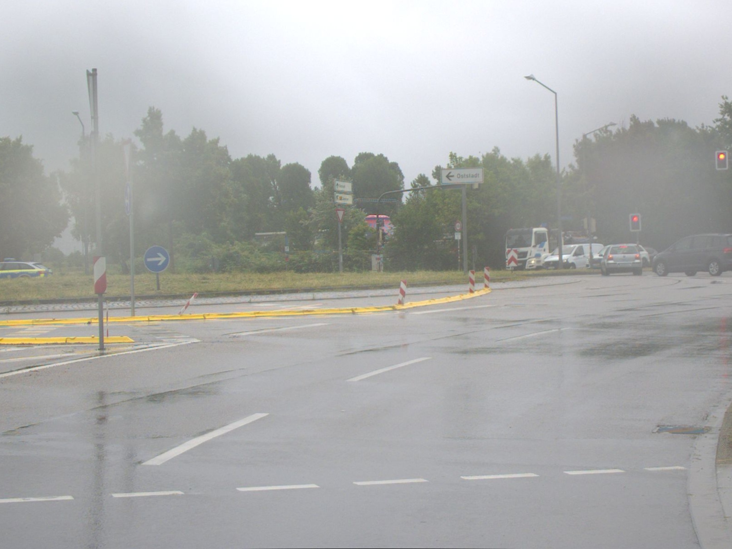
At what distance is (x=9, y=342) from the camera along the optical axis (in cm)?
2186

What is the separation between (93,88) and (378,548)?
1401cm

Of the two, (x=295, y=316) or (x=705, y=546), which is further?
(x=295, y=316)

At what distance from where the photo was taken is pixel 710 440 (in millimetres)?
11913

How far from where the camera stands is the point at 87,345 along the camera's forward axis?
21525 millimetres

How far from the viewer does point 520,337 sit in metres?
45.4

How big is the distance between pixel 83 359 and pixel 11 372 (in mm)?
1519

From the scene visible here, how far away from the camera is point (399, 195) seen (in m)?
45.7

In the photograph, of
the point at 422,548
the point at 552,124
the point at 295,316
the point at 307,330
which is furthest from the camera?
the point at 552,124

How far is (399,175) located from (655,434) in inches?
1326

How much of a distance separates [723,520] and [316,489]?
2437 millimetres

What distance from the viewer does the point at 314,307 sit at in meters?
31.2

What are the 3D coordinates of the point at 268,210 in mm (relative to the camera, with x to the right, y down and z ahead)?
(-2210, -1431, 35385)

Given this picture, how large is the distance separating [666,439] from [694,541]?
4.03 m

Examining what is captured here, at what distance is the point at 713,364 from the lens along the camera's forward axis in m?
17.7

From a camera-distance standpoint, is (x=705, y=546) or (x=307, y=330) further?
(x=307, y=330)

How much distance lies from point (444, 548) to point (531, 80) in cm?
3839

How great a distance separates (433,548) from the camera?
769 centimetres

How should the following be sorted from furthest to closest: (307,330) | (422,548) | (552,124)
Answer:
(552,124), (307,330), (422,548)

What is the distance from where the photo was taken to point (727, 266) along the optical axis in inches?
2358

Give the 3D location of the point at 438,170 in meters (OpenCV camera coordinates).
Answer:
(2.12, -3.01, 45.76)

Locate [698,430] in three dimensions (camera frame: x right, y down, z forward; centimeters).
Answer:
(265, 124, 1249)
